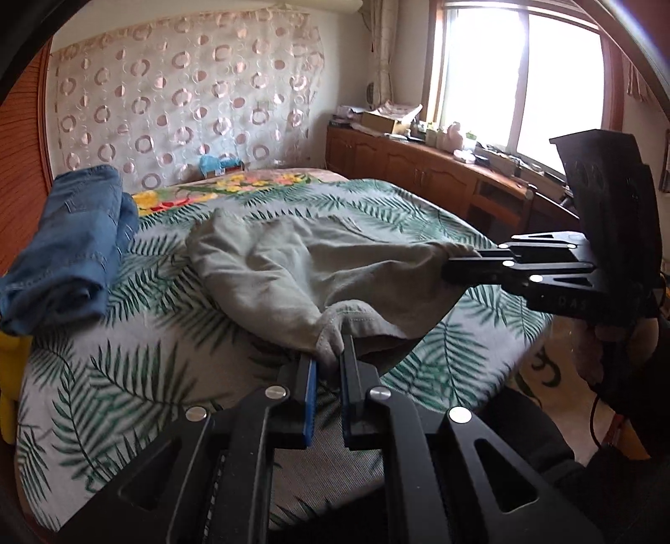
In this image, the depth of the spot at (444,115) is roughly 162 centimeters.
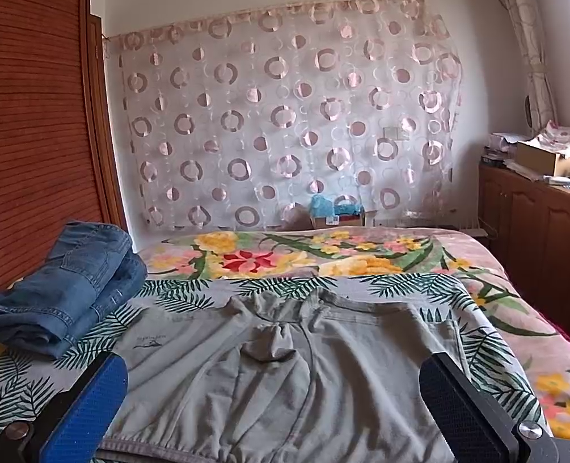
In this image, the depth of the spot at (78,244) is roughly 51 centimeters.
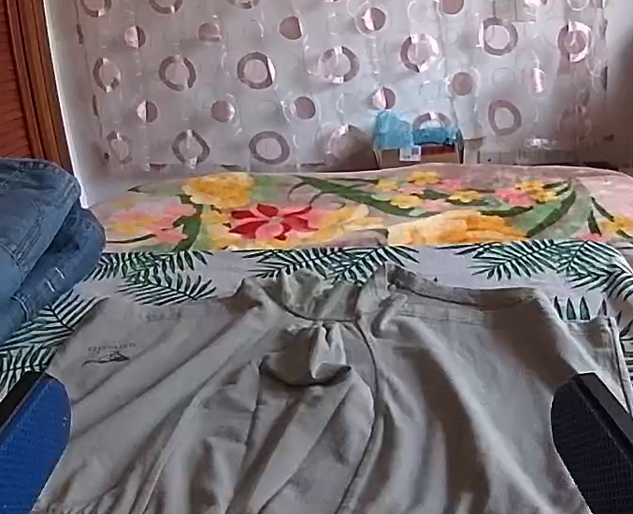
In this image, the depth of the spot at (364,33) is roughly 211 centimeters.
